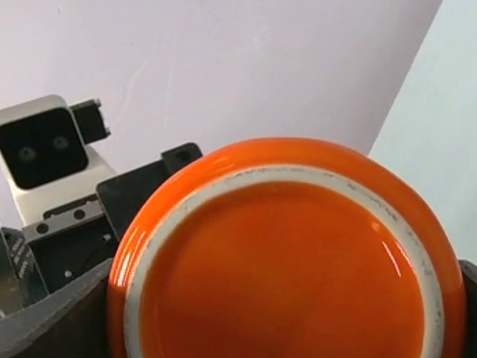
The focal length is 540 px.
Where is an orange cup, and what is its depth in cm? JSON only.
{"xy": [287, 296], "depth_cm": 11.9}
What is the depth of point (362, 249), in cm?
11.8
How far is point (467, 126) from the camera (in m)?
0.563
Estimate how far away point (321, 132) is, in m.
0.819
